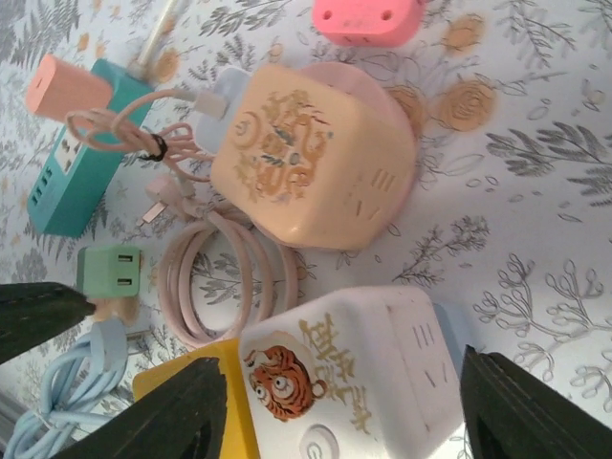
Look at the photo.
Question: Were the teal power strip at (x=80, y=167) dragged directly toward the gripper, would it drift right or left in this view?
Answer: Right

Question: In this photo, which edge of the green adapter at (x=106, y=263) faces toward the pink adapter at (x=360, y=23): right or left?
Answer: Right

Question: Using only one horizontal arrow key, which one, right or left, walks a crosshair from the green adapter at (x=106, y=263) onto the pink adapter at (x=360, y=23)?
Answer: Right

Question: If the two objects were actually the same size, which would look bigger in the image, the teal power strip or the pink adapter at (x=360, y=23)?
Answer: The pink adapter

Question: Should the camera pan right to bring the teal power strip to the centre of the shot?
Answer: No

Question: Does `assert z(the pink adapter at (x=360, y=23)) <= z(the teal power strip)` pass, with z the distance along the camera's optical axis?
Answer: Yes

